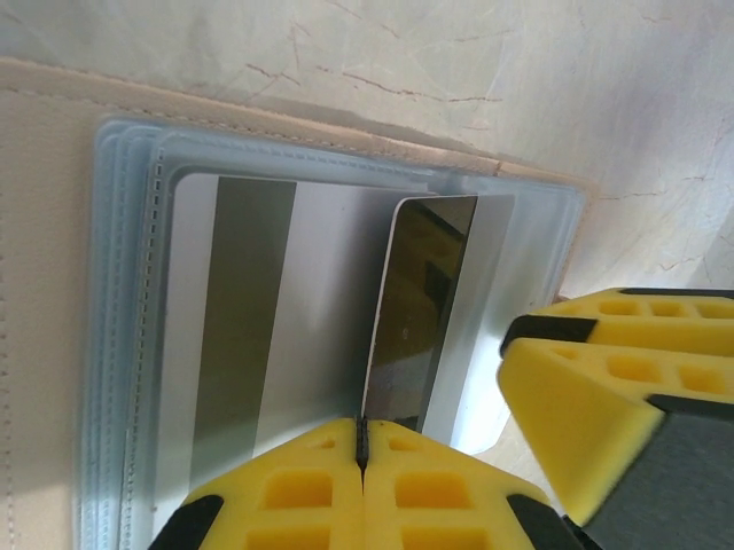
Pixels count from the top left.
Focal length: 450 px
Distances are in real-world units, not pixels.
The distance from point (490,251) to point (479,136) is 36mm.
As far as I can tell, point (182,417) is 87mm from the camera.
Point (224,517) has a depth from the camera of 57mm.
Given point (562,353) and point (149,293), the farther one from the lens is point (562,353).
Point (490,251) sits 129mm from the camera.
